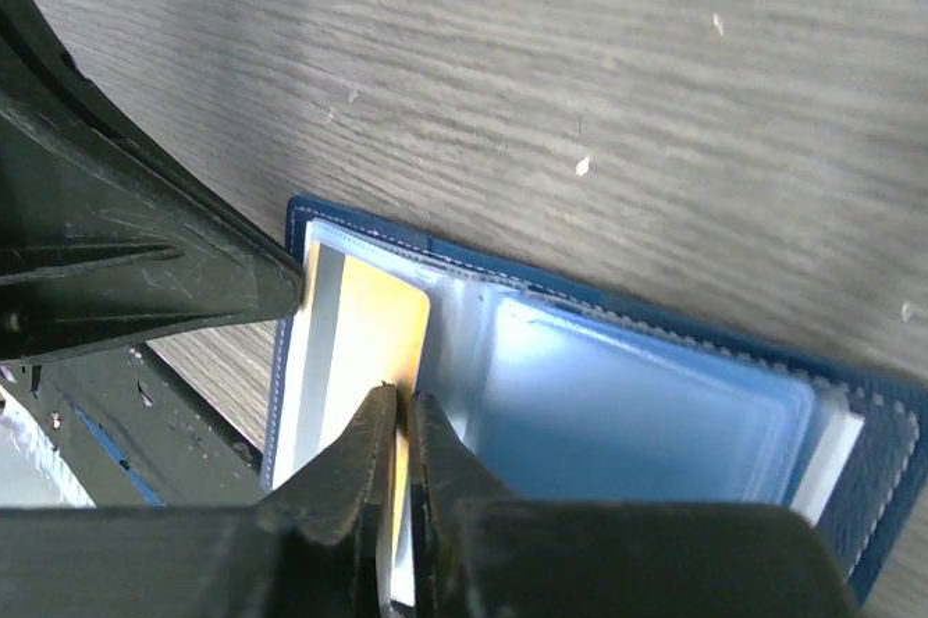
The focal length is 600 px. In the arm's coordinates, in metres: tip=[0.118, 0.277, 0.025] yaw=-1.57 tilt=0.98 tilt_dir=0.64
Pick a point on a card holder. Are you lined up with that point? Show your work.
Card holder: at (857, 428)
Spot straight below the gripper: (431, 395)
Gap right in the picture ~ 0.091 m
Gap up in the picture ~ 0.010 m (measured in the arm's xy plane; from this camera angle, the point appears below the landing spot)
Picture right, in the arm's axes = (cos(yaw), sin(yaw)) = (cos(-1.57), sin(-1.57)) = (0.001, -1.000)
Picture up, in the arm's axes = (-sin(yaw), cos(yaw)) = (1.000, 0.001)
Move = gap right * picture right + gap up * picture up = 0.091 * (0.001, -1.000) + 0.010 * (1.000, 0.001) = (0.010, -0.091) m
Target = tip + move = (0.118, 0.277) + (0.010, -0.091) = (0.128, 0.186) m
Distance to move = sqrt(0.010**2 + (-0.091)**2) = 0.092 m
Lined up (within 0.02 m)? 0.092 >= 0.02, so no
